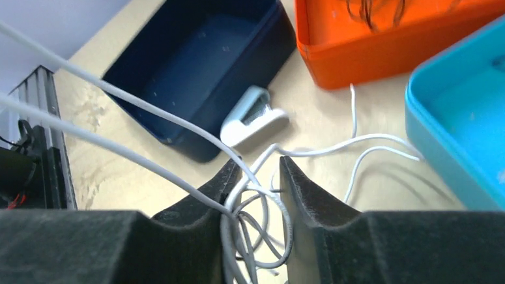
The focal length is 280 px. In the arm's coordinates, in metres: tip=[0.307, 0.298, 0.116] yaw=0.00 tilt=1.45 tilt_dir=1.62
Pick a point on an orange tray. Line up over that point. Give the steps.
Orange tray: pixel (350, 55)
Where the gripper would land: (314, 210)
Gap right in the image ≈ 0.055 m
Gap up in the image ≈ 0.107 m
Image right, in the arm's axes = (cos(yaw), sin(yaw)) = (cos(0.00), sin(0.00)) = (1.000, 0.000)
Image up, in the arm's axes = (-sin(yaw), cos(yaw)) = (0.000, 1.000)
Move = gap right * image right + gap up * image up = 0.055 * (1.000, 0.000) + 0.107 * (0.000, 1.000) = (0.055, 0.107) m
Goal = tip + move = (0.307, 0.298) + (0.055, 0.107) = (0.362, 0.405) m
Distance to move = sqrt(0.055^2 + 0.107^2) = 0.120 m
Already lined up (within 0.02 m)? 0.120 >= 0.02, so no
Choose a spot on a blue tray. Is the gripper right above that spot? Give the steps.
Blue tray: pixel (212, 46)
Where the gripper would land: (314, 210)
Gap right in the image ≈ -0.114 m
Gap up in the image ≈ 0.230 m
Image right, in the arm's axes = (cos(yaw), sin(yaw)) = (cos(0.00), sin(0.00)) = (1.000, 0.000)
Image up, in the arm's axes = (-sin(yaw), cos(yaw)) = (0.000, 1.000)
Move = gap right * image right + gap up * image up = -0.114 * (1.000, 0.000) + 0.230 * (0.000, 1.000) = (-0.114, 0.230) m
Goal = tip + move = (0.307, 0.298) + (-0.114, 0.230) = (0.193, 0.528) m
Distance to move = sqrt((-0.114)^2 + 0.230^2) = 0.257 m
Lined up (within 0.02 m)? 0.257 >= 0.02, so no
